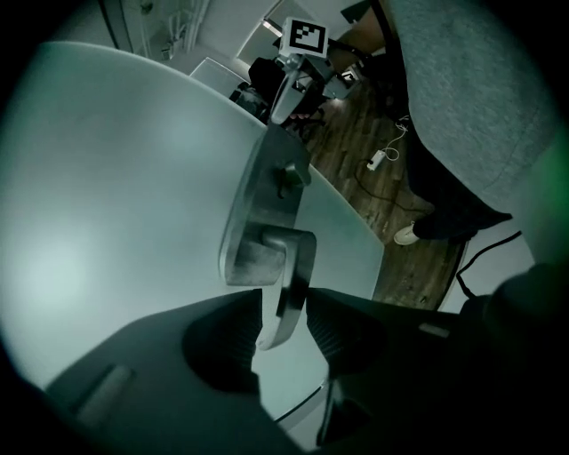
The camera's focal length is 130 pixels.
Question: The white power strip at 379,161 further away than the white shoe at 406,235?
Answer: yes

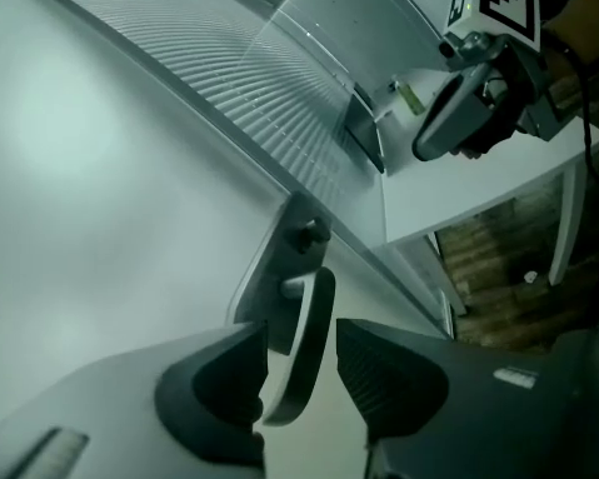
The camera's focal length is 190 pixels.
Question: Point 160,185 further away than point 264,78?
Answer: no

